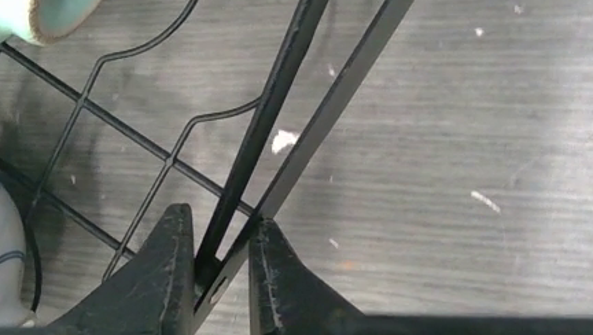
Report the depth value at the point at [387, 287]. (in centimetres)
About 19.7 centimetres.
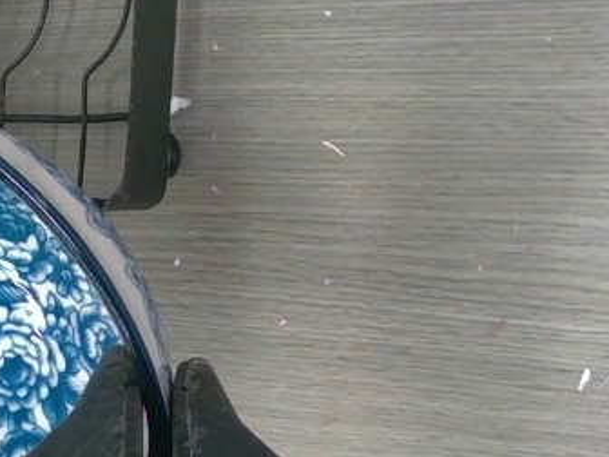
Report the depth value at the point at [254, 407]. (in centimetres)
About 31.5 centimetres.
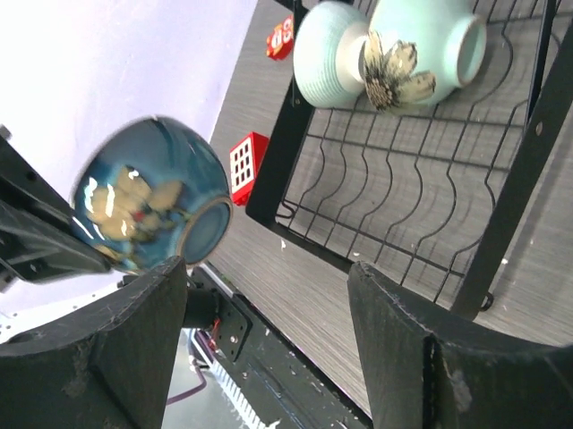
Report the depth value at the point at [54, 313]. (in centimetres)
About 51.8 centimetres.
